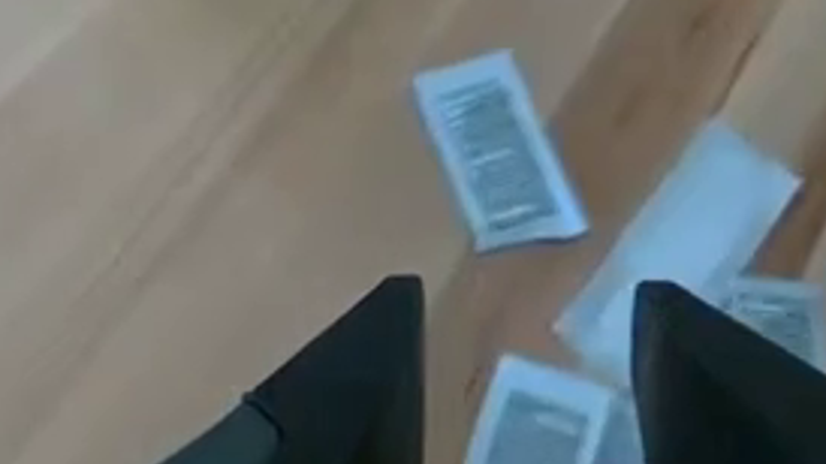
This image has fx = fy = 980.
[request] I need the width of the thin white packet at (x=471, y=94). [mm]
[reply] 33
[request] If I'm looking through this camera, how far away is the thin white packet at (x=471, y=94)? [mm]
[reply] 301
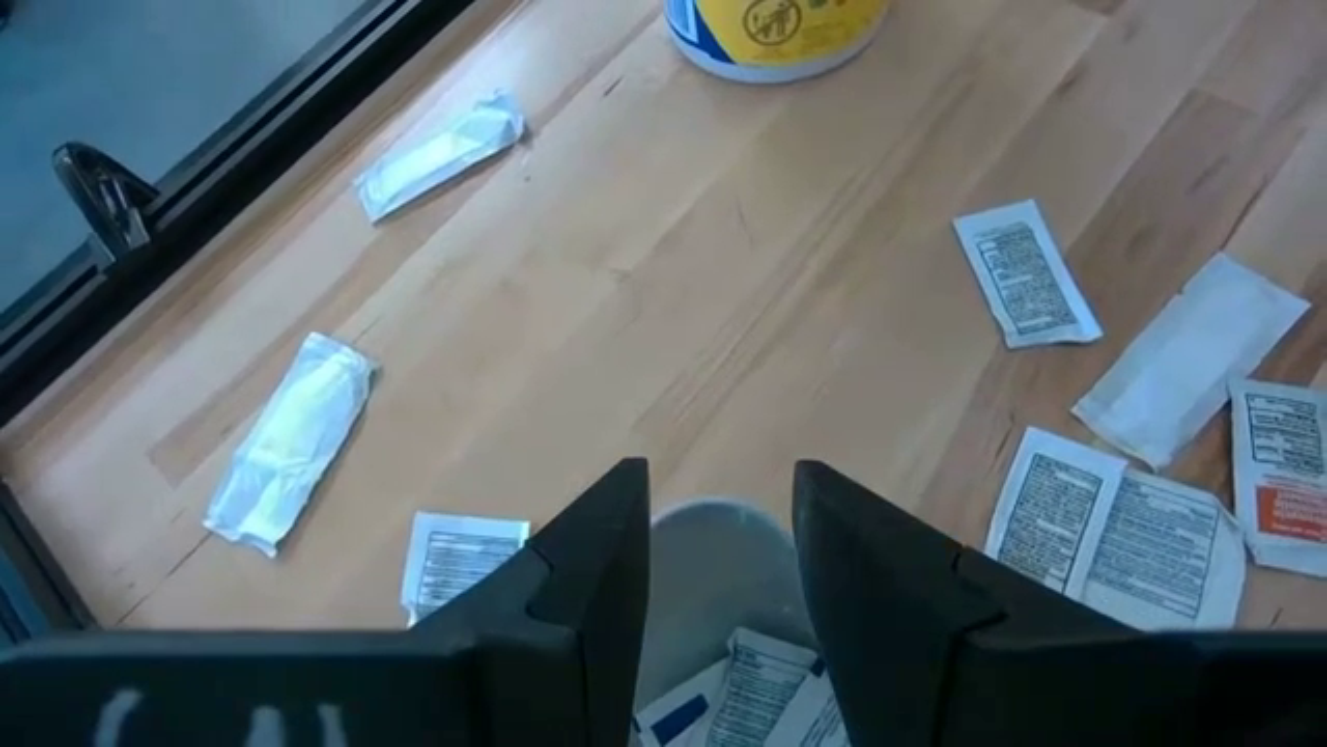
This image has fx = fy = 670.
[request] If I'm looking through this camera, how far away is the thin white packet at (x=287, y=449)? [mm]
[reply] 274
